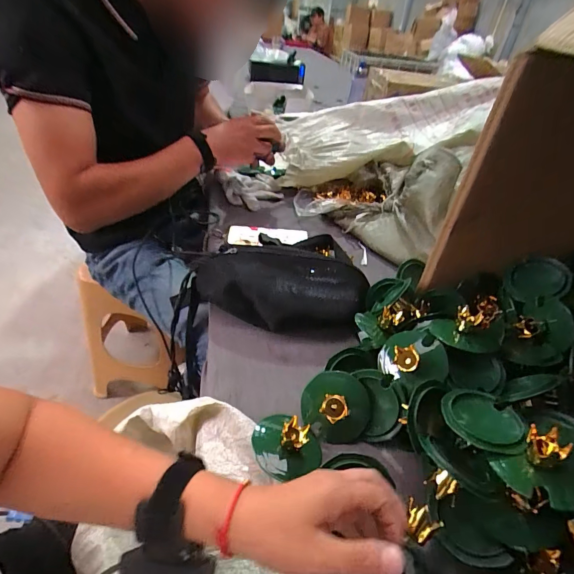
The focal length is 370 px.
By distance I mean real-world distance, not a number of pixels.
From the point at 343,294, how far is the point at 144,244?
504 millimetres

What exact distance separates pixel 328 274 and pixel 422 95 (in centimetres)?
99.1

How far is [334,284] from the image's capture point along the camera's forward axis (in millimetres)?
568

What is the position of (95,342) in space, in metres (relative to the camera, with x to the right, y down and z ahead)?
(-0.546, 0.159, 1.050)

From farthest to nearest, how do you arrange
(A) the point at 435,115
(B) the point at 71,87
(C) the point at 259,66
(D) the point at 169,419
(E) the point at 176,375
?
1. (C) the point at 259,66
2. (A) the point at 435,115
3. (E) the point at 176,375
4. (B) the point at 71,87
5. (D) the point at 169,419

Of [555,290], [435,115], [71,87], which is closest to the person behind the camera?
[555,290]

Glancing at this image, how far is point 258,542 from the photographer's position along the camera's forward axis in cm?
25.2

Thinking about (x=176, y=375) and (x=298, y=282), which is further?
(x=176, y=375)

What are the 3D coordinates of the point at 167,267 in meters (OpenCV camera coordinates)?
(-0.250, -0.040, 0.771)

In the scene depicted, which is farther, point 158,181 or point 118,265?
point 118,265

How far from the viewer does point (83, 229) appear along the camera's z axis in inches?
24.58

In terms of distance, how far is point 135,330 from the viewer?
1477mm

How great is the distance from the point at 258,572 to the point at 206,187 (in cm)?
83.2

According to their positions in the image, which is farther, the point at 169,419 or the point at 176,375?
the point at 176,375

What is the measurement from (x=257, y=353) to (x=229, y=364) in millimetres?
41

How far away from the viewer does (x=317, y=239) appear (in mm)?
688

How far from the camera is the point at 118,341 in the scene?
1.454 meters

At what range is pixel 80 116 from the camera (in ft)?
1.867

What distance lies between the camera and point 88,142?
58.1 cm

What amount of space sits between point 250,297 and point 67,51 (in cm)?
48.4

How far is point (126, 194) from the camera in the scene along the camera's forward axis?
0.625m

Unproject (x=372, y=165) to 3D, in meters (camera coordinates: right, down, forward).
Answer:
(0.220, -0.313, 0.943)

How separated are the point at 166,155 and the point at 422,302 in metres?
0.489
